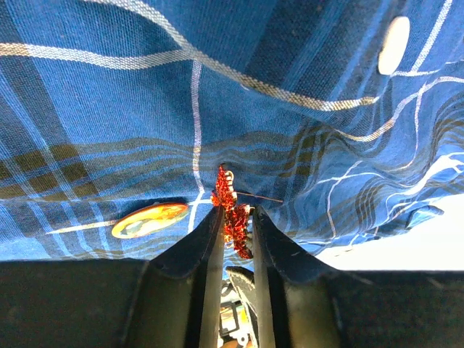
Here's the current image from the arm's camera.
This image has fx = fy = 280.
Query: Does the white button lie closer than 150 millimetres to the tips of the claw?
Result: yep
